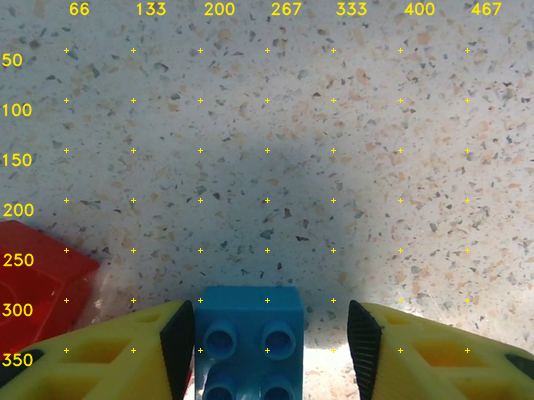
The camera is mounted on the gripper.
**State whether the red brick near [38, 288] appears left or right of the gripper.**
Left.

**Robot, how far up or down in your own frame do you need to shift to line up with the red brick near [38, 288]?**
0.5 inches up.

